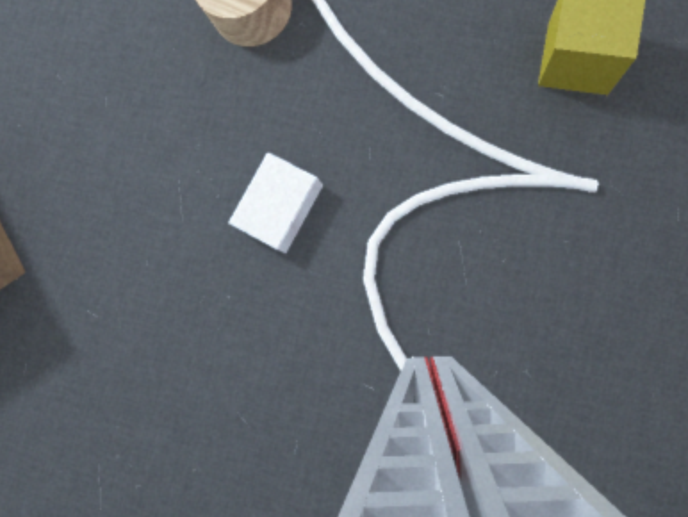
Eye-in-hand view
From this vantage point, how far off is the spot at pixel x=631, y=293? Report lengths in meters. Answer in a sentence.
Along the camera's viewing axis, the spot at pixel x=631, y=293 is 0.233 meters out.
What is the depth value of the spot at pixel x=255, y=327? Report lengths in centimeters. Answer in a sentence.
The spot at pixel x=255, y=327 appears at a camera distance of 26.4 centimeters.
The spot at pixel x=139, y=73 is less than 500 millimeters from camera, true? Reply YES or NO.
YES
